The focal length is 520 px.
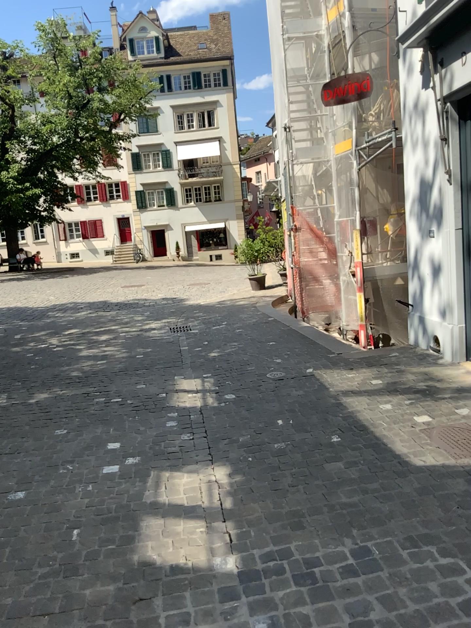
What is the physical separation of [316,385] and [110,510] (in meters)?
2.43

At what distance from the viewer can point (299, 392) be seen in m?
4.65

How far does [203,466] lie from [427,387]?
214cm

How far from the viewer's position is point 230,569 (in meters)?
2.32

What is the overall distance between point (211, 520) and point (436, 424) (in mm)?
1795

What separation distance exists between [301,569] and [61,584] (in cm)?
105

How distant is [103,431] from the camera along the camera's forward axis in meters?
4.09

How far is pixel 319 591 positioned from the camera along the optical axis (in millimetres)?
2109

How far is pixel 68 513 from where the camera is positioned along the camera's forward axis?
291 centimetres

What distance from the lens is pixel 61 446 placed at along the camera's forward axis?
3.86m

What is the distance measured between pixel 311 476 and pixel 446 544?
0.93 metres

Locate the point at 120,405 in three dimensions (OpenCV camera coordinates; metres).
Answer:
(-1.05, 0.83, 4.72)

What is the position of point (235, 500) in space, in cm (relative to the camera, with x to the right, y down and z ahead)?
(-1, 105, 291)

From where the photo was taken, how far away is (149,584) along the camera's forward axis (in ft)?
7.39

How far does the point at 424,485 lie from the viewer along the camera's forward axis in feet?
9.25

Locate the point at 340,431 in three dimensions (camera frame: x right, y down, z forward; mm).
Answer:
(739, 845, 3701)

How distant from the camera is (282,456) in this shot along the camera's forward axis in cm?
341
